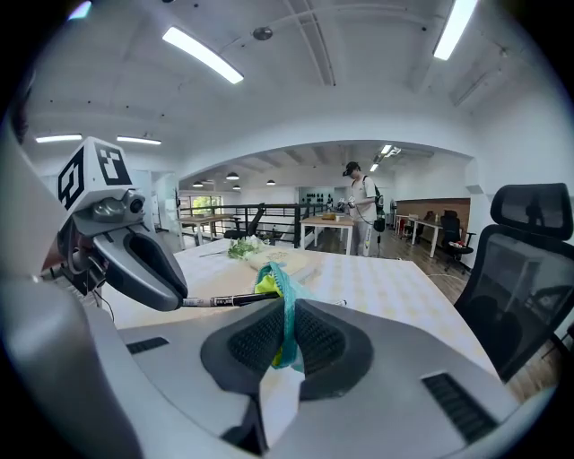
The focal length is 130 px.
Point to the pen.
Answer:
[225, 301]

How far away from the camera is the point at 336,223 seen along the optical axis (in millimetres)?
2012

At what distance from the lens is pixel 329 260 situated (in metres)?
0.604

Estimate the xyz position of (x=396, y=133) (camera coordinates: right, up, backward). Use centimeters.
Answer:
(191.3, 178.0, -172.7)

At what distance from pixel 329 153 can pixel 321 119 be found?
232.2 cm

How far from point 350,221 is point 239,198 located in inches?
179.88

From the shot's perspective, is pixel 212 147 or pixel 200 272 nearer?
pixel 200 272

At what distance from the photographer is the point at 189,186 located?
4.472 m

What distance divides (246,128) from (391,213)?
5.821 metres

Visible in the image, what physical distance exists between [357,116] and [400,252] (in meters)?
3.182

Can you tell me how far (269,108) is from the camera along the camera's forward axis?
2470 millimetres

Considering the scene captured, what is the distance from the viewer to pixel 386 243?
11.494 feet

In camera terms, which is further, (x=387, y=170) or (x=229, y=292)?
(x=387, y=170)

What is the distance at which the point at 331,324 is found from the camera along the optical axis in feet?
0.210

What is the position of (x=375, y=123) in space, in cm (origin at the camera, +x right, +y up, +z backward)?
(155.7, 199.9, -184.0)

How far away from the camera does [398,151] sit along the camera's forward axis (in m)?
3.179

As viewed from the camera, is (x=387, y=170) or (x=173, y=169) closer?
(x=173, y=169)

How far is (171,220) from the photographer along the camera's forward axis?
4.373 metres
